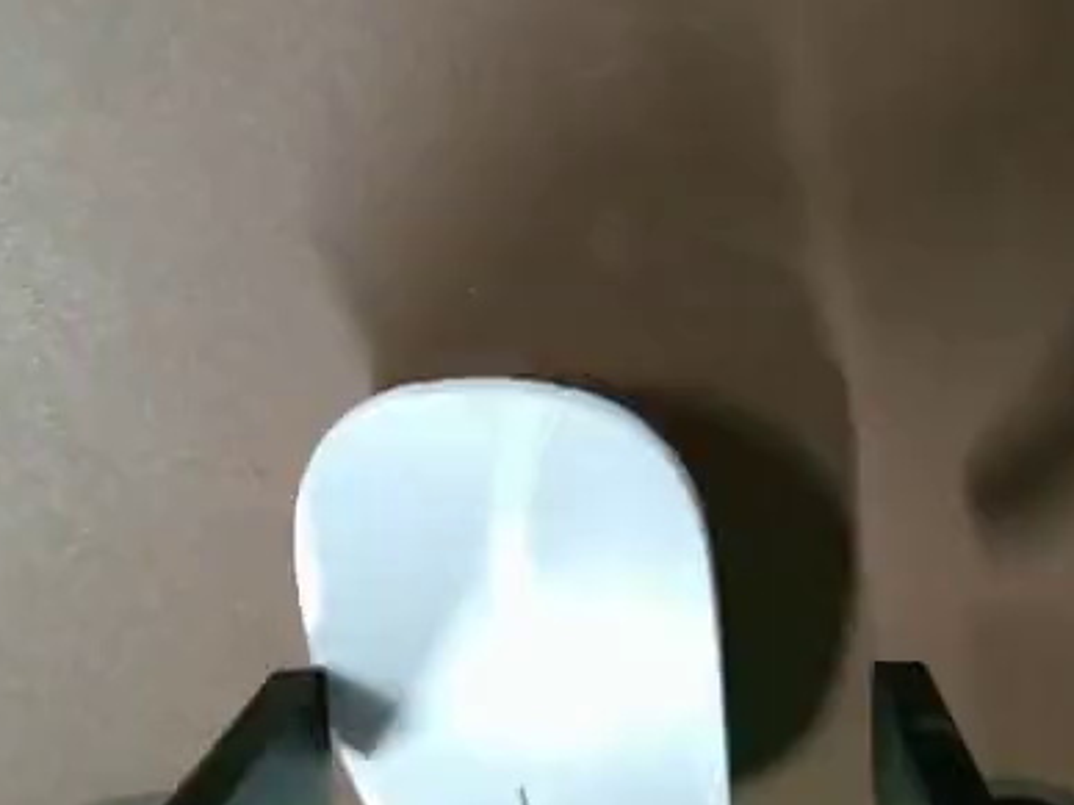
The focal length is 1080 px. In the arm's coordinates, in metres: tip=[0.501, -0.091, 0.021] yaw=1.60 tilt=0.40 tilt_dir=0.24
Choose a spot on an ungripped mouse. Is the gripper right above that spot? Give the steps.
Ungripped mouse: pixel (516, 596)
Where the gripper would land: (609, 687)
Offset right in the picture: about -0.011 m
Offset up in the picture: about 0.024 m
Picture right, in the arm's axes = (cos(yaw), sin(yaw)) = (cos(1.60), sin(1.60)) = (-0.029, 1.000)
Picture up, in the arm's axes = (-sin(yaw), cos(yaw)) = (-1.000, -0.029)
Move = offset right * picture right + offset up * picture up = -0.011 * (-0.029, 1.000) + 0.024 * (-1.000, -0.029) = (-0.024, -0.012) m
New position = tip + move = (0.501, -0.091) + (-0.024, -0.012) = (0.477, -0.103) m
Distance to move = sqrt((-0.024)^2 + (-0.012)^2) = 0.027 m
Lined up (within 0.02 m)? 0.027 >= 0.02, so no
